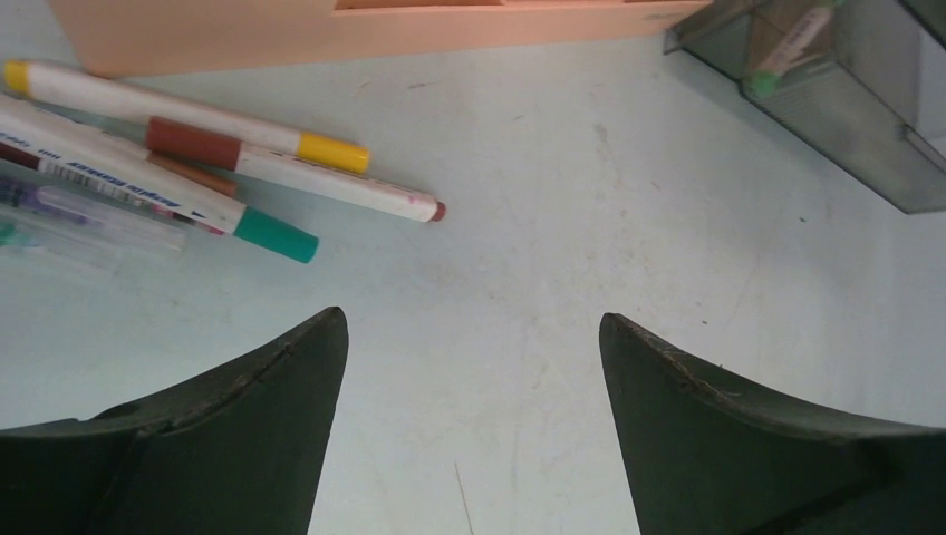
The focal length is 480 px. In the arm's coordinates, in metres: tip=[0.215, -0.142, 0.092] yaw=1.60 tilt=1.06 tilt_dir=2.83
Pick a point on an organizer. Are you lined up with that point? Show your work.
Organizer: pixel (133, 36)
Spot straight below the gripper: (379, 321)
Gap right in the picture ≈ -0.096 m
Gap up in the picture ≈ 0.096 m
Picture right, in the arm's axes = (cos(yaw), sin(yaw)) = (cos(1.60), sin(1.60)) = (-0.029, 1.000)
Picture up, in the arm's axes = (-sin(yaw), cos(yaw)) = (-1.000, -0.029)
Move = gap right · picture right + gap up · picture up = -0.096 · (-0.029, 1.000) + 0.096 · (-1.000, -0.029) = (-0.093, -0.099) m
New position = tip + move = (0.215, -0.142) + (-0.093, -0.099) = (0.122, -0.241) m
Distance to move = √((-0.093)² + (-0.099)²) = 0.136 m
Lined up (within 0.02 m)? 0.136 ≥ 0.02, so no
